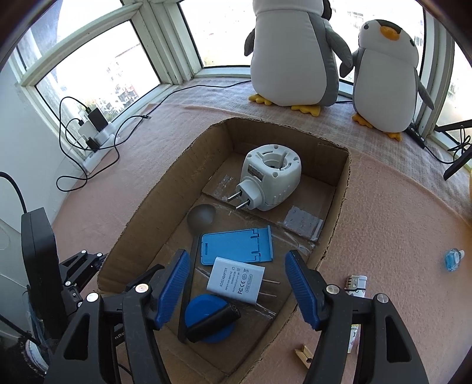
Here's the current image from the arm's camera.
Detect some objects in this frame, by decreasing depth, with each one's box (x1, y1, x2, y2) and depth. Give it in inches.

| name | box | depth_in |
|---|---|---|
| white power strip | [83, 134, 115, 175] | 14.4 |
| cardboard box | [98, 118, 350, 383] | 9.4 |
| black spoon | [178, 204, 216, 343] | 8.5 |
| white power adapter | [228, 144, 301, 211] | 6.2 |
| blue round object | [185, 294, 235, 344] | 6.0 |
| white travel plug adapter | [207, 257, 265, 305] | 5.9 |
| white tube | [345, 275, 367, 353] | 5.4 |

